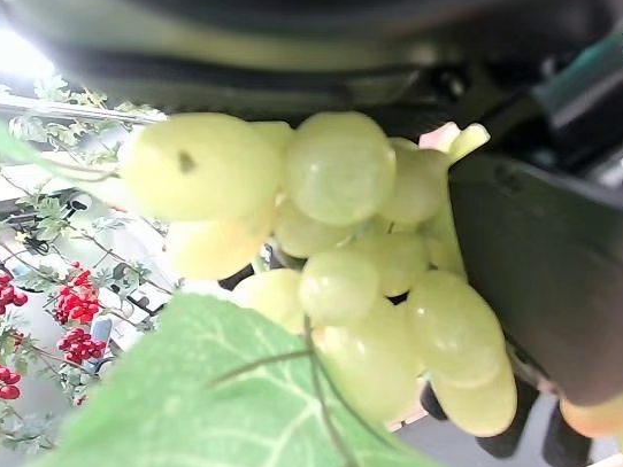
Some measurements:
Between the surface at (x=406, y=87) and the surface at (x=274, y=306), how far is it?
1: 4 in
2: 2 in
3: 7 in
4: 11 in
2

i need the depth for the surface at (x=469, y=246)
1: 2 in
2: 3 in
2

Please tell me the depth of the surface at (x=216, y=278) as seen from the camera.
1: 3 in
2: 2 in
1

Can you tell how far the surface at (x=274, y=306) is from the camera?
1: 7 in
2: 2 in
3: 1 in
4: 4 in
4

